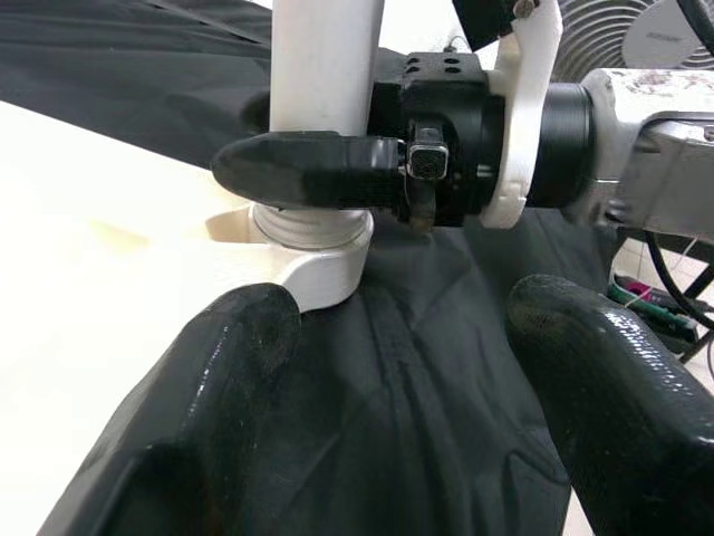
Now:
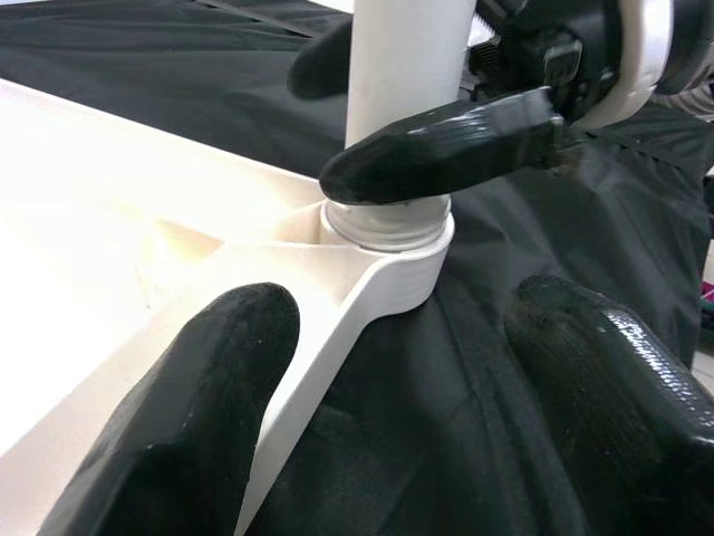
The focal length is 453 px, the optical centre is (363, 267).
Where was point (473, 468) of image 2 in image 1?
[379, 448]
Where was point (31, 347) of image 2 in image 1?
out of view
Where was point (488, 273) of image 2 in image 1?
[409, 273]
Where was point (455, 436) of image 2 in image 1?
[365, 420]
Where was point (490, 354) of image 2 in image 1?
[404, 347]
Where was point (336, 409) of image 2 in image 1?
hidden
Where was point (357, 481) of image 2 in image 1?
[270, 463]
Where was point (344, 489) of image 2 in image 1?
[257, 470]
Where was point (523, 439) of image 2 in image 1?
[427, 422]
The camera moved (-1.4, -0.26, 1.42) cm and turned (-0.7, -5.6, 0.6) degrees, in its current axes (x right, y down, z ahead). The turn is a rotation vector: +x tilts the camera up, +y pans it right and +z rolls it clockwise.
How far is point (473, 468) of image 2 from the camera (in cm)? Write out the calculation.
Same point in image 1: (379, 448)
Lens distortion: small
With the camera's turn undone = (379, 448) rotated by (0.7, 5.6, -0.6) degrees = (425, 443)
Shift in x = 425 - 473 = -48 px
Pixels from centre = 425 - 363 = 62 px
Depth = (focal length × move right - pixels from centre × move ahead) / shift = (453 × (-1.4) - 62 × 1.42) / (-48) = (-634.2 - 88.04) / (-48) = -722.24 / (-48) = 15.0 cm
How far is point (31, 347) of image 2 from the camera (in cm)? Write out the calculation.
Same point in image 1: out of view, so can't triangulate
Estimated depth ≈ 15.9 cm
